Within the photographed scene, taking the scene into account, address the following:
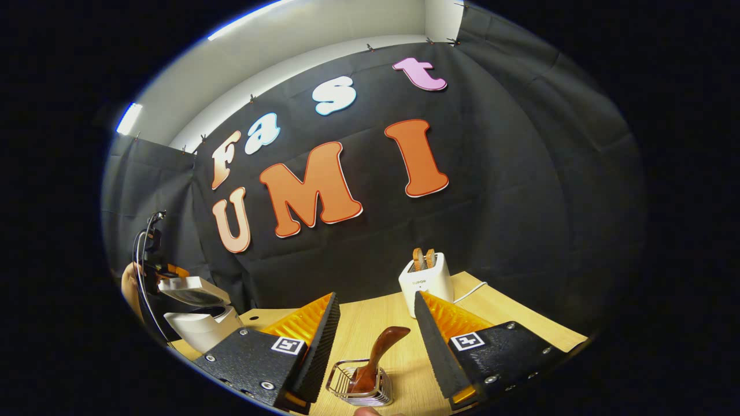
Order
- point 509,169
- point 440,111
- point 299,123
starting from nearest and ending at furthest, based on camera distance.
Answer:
point 509,169, point 440,111, point 299,123

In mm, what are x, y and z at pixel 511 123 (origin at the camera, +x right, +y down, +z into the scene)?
(511, -368, 444)

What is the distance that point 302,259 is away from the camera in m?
0.680

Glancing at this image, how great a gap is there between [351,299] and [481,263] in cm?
54.7

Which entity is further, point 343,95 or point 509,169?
point 343,95

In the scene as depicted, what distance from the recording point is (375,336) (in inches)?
15.97

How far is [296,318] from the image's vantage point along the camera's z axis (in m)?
0.096

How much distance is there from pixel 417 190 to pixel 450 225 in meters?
0.185

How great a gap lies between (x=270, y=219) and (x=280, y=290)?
38.8 centimetres

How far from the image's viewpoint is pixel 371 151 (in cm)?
61.9

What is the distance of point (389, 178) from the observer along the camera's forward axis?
2.032 feet

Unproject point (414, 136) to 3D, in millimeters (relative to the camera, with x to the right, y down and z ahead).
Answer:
(154, -310, 599)

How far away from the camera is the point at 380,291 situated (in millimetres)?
667

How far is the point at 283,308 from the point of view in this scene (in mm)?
754

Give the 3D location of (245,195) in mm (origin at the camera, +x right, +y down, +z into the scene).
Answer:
(-574, -88, 699)

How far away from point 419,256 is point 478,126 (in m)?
0.600

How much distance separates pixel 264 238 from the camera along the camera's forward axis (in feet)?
2.280

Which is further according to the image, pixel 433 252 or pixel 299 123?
pixel 299 123

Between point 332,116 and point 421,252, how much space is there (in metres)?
0.663

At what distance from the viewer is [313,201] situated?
0.641 meters

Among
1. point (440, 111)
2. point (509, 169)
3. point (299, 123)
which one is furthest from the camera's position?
point (299, 123)

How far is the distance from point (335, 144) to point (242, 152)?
522 millimetres

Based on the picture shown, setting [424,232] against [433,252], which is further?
[424,232]
